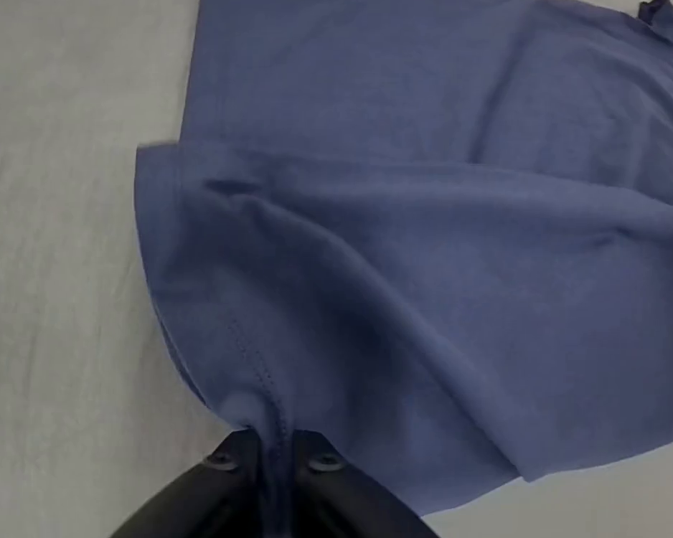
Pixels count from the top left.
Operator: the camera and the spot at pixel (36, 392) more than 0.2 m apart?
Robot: No.
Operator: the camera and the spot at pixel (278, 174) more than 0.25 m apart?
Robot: No.
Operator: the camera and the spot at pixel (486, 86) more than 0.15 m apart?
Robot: Yes.
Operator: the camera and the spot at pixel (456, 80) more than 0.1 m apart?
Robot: Yes.
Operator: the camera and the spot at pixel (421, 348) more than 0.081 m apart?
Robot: Yes.
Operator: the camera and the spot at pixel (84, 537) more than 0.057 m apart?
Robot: Yes.
